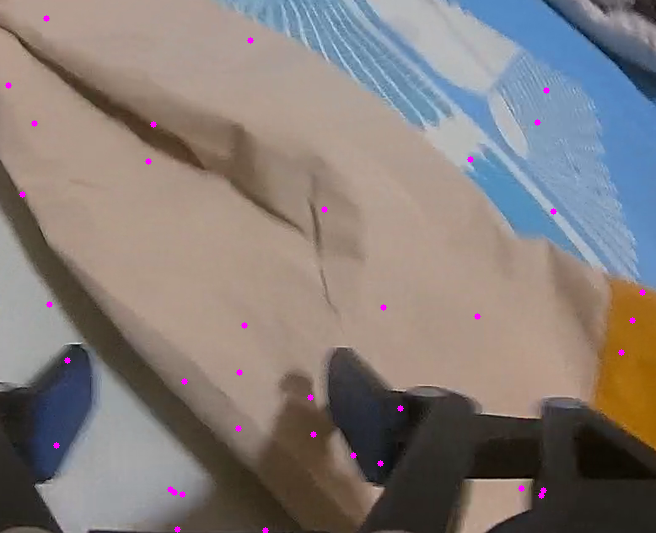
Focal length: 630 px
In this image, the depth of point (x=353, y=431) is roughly 0.122 metres.
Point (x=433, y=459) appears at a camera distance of 0.086 metres.
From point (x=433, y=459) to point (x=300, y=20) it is 0.275 metres.
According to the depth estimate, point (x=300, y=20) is 0.311 metres from the camera.
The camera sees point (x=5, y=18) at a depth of 0.178 metres.
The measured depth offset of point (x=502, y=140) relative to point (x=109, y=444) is 0.195 metres.
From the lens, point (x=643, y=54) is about 0.577 metres away.
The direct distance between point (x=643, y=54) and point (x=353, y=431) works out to 0.615 metres.
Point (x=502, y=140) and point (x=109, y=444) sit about 0.279 metres from each other.
